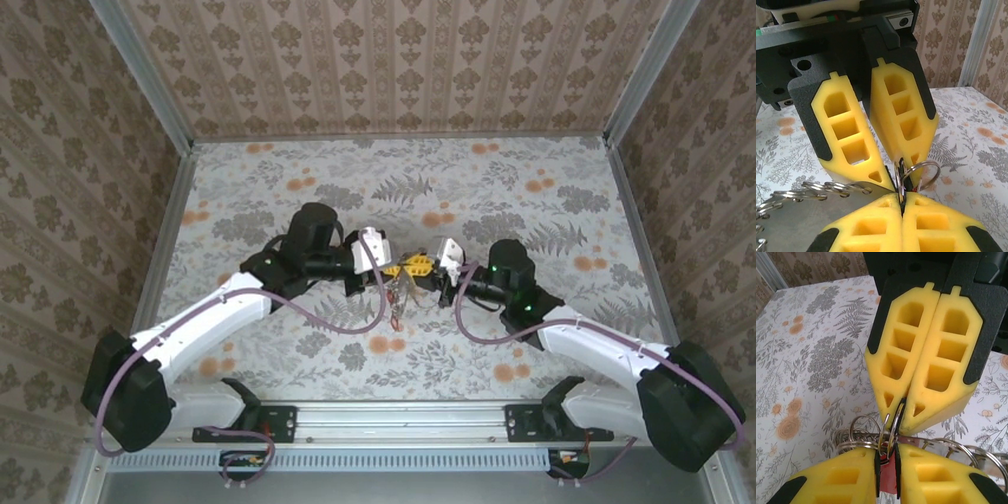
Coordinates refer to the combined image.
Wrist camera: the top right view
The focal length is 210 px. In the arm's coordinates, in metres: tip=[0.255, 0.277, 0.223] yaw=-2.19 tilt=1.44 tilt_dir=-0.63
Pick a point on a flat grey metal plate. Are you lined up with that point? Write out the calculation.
Flat grey metal plate: pixel (798, 215)
Going straight down, the gripper lands at: (902, 203)
Gap right in the image ≈ -0.051 m
Gap up in the image ≈ 0.004 m
Image right, in the arm's axes = (cos(yaw), sin(yaw)) = (cos(-2.19), sin(-2.19)) = (-0.580, -0.814)
Image up, in the arm's axes = (-sin(yaw), cos(yaw)) = (0.814, -0.580)
Move = gap right × image right + gap up × image up = -0.051 × (-0.580, -0.814) + 0.004 × (0.814, -0.580) = (0.033, 0.039) m
Goal = tip + move = (0.255, 0.277) + (0.033, 0.039) = (0.288, 0.316) m
Distance to move = √(0.033² + 0.039²) = 0.051 m
Lined up (within 0.02 m)? 0.051 ≥ 0.02, so no
